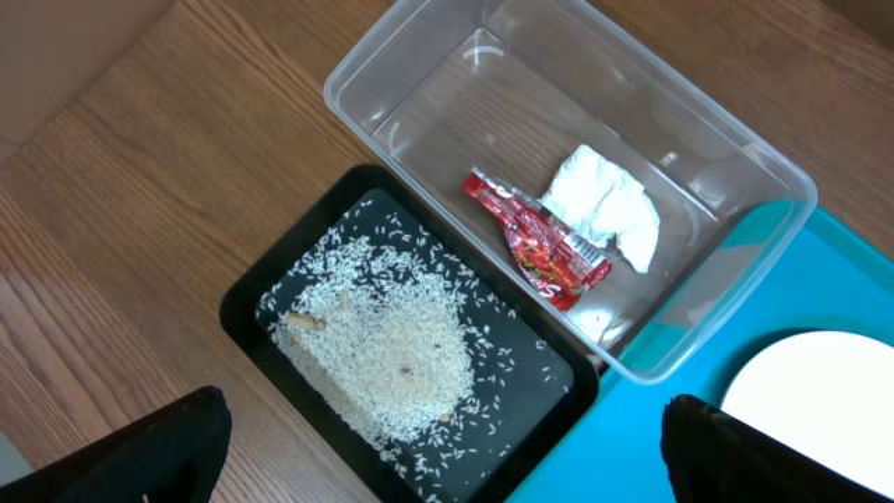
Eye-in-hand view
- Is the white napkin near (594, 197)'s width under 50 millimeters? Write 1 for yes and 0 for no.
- 0
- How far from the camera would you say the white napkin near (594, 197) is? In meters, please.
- Close to 0.37 meters.
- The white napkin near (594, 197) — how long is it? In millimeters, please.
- Maybe 98 millimeters.
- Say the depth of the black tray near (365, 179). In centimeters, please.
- The camera is 41 centimeters from the black tray near (365, 179).
